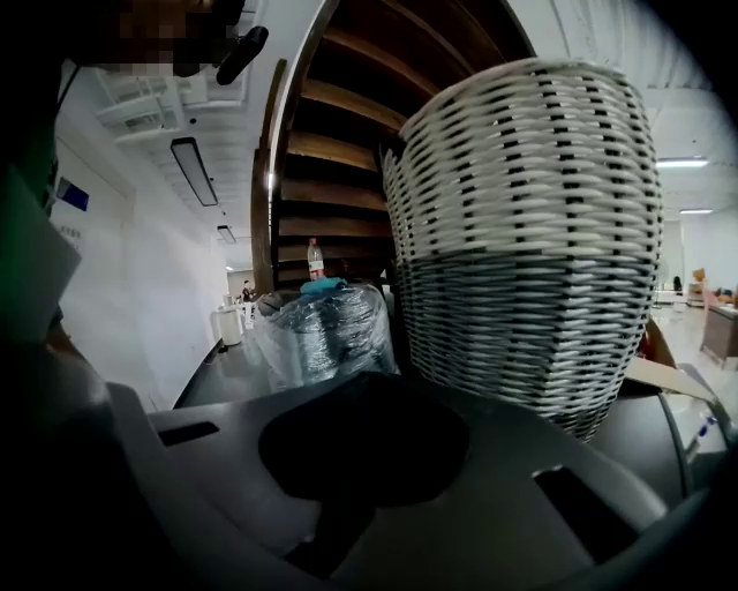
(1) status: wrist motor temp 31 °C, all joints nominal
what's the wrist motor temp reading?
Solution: 31 °C
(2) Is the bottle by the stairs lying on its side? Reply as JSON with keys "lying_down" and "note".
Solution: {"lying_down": false, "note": "the bottle is standing upright"}
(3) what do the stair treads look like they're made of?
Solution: Wood
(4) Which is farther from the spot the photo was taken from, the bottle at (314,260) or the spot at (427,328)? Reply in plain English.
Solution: Ranking the bottle at (314,260) and the spot at (427,328) by depth, the farther comes out as the bottle at (314,260).
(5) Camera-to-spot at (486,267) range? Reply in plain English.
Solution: The spot at (486,267) sits 0.121 metres from the camera.
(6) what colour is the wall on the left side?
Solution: White
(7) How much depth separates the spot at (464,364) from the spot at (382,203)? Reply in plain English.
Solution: The depth gap between the spot at (464,364) and the farther spot at (382,203) is 1.151 metres.
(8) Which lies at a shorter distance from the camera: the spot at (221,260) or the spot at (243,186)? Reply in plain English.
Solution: Between the spot at (243,186) and the spot at (221,260), the nearer to the camera turns out to be the spot at (243,186).
